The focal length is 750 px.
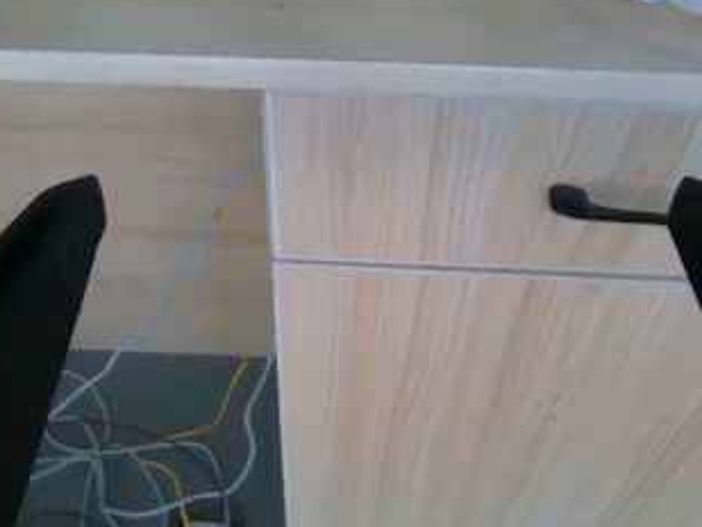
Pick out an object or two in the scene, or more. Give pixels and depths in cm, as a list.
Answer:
- drawer handle [637, 214]: 41.9 cm

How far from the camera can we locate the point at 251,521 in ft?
3.852

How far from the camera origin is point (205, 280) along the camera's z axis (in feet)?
4.001

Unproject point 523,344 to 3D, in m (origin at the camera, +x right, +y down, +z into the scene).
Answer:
(0.122, 0.057, 0.534)

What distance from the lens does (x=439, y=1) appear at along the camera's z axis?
1.358ft

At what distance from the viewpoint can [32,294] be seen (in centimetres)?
10.0

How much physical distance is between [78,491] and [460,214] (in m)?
0.989

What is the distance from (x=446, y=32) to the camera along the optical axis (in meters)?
0.391

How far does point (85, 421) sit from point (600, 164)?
1.083m

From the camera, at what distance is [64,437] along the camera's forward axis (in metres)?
1.252

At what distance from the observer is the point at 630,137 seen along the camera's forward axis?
0.398 m

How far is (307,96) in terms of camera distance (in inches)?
14.99

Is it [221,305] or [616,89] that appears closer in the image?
[616,89]

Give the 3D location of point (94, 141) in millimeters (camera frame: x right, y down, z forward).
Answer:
(-350, -165, 1011)

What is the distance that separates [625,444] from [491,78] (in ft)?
1.267

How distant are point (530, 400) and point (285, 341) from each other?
0.649 feet

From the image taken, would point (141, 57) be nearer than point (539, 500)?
Yes

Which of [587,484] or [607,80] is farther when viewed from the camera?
[587,484]
